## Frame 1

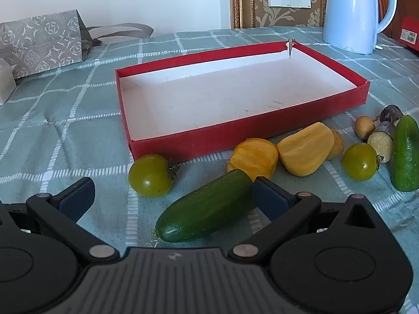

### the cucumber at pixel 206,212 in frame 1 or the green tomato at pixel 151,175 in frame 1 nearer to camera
cucumber

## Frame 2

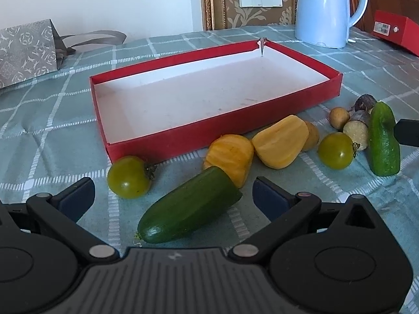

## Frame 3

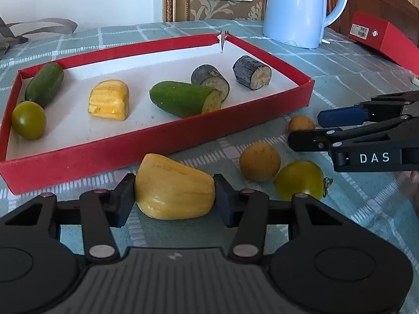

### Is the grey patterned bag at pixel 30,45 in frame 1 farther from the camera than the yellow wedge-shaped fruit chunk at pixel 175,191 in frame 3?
Yes.

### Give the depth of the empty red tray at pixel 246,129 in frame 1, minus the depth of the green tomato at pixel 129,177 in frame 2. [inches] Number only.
1.5

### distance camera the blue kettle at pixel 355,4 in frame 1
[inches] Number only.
16.3

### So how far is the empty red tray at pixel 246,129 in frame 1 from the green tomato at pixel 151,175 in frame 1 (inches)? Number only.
3.8

